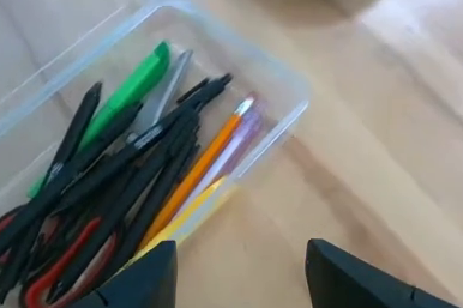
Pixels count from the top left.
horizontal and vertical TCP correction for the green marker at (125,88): 6.8 cm left; 3.2 cm up
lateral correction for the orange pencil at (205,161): Left
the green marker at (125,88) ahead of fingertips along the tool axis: 17.1 cm
